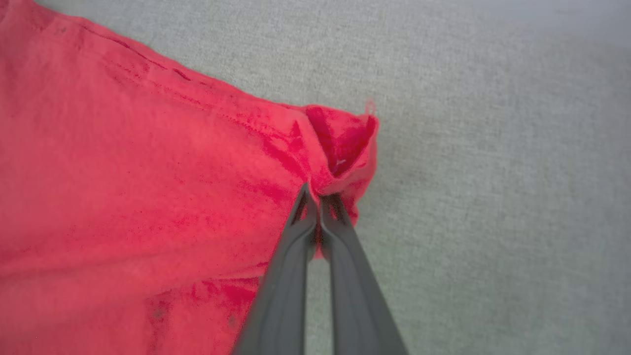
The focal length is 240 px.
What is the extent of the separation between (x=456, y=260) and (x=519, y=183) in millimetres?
60

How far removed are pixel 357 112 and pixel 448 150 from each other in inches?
2.27

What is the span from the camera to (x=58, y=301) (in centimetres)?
12.2

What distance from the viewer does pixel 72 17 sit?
16.9 cm

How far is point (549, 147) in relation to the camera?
0.140 m

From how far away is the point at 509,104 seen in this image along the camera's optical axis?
5.72 inches

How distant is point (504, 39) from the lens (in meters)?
0.157

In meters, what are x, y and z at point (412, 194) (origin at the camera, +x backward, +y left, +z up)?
(-0.134, -0.055, -0.011)

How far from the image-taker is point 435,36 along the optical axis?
0.514 ft

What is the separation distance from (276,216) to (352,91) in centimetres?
8.7

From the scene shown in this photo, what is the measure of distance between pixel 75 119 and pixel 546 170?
11.62 inches

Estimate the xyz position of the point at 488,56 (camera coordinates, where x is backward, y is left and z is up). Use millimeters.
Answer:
(-154, -115, 77)

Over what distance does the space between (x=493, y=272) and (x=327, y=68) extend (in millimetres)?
152

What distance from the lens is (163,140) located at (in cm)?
14.5

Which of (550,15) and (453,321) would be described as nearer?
(453,321)

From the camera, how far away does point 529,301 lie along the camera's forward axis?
0.124 m

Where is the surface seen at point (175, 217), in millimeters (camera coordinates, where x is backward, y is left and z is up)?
(-136, 79, -25)

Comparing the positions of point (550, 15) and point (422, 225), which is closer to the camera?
point (422, 225)

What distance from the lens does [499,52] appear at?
154mm

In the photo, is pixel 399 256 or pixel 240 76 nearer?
pixel 399 256

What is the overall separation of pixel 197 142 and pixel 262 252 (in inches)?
2.95
